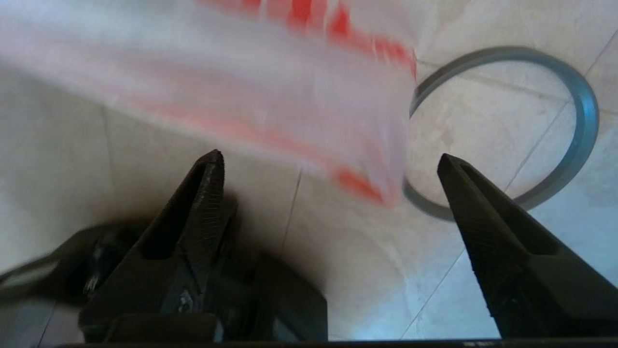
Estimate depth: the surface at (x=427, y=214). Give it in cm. around 49.9 centimetres
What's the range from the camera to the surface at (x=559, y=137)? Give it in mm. around 408 millimetres
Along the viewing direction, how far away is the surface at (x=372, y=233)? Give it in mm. around 532 millimetres
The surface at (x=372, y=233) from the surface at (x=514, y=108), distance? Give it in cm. around 27.7 centimetres
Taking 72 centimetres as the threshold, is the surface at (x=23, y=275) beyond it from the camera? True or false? false
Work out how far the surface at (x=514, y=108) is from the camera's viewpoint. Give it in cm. around 39.4 centimetres
